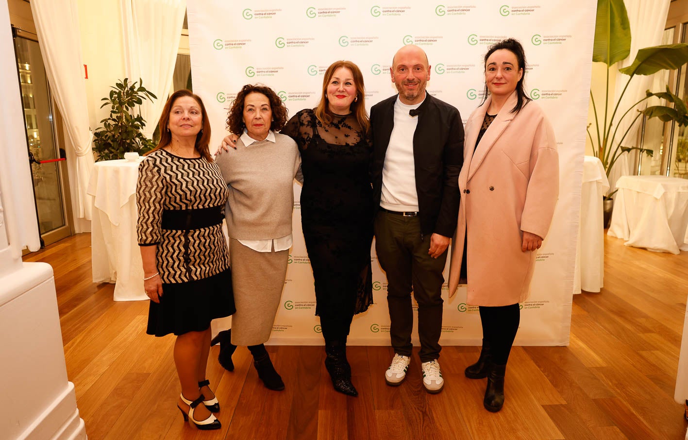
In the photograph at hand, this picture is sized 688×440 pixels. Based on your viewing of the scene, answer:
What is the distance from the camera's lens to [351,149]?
2154mm

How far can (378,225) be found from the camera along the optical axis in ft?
7.57

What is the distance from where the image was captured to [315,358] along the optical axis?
8.93 ft

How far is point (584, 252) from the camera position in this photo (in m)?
3.67

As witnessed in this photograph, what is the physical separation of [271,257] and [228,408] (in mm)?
779

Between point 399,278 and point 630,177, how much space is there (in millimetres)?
4259

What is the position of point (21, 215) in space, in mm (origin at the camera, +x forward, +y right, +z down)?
(1625, -1178, -15)

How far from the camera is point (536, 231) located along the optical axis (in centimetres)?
201

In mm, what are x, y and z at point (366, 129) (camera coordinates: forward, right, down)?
(2254, 113, -458)

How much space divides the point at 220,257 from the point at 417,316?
1270 mm

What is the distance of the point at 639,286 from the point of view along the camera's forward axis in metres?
3.86

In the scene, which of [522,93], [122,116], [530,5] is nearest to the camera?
[522,93]

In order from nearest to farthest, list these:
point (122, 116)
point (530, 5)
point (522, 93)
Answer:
1. point (522, 93)
2. point (530, 5)
3. point (122, 116)

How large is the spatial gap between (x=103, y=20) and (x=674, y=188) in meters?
6.92

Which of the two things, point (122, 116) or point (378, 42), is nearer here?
point (378, 42)

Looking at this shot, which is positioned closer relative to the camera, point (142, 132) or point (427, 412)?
point (427, 412)

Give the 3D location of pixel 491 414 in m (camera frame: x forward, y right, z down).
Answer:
(2.14, 0.71, 0.94)

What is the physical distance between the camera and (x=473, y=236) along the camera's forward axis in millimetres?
2146

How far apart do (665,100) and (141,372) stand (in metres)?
6.79

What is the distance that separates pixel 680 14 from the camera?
5.57 m

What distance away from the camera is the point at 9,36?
61.0 inches

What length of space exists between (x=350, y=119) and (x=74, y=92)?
14.5 feet

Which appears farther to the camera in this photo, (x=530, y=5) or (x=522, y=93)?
(x=530, y=5)
